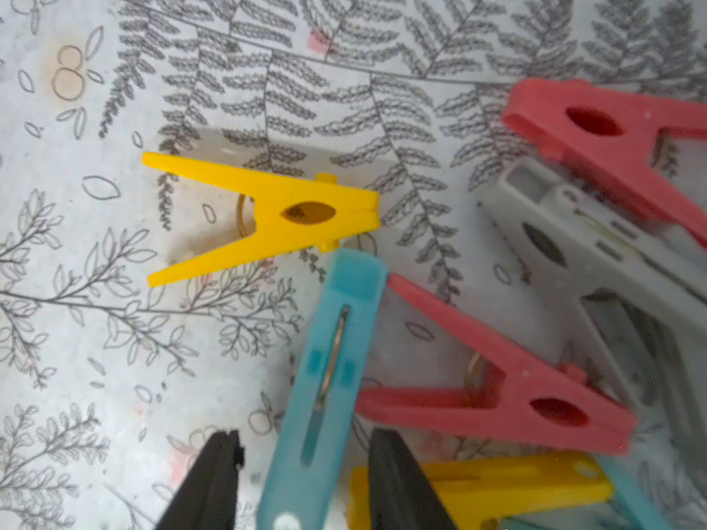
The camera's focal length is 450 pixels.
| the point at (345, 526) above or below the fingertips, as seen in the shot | below |
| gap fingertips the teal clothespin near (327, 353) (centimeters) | 2 |
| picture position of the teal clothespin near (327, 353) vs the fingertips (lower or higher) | higher |
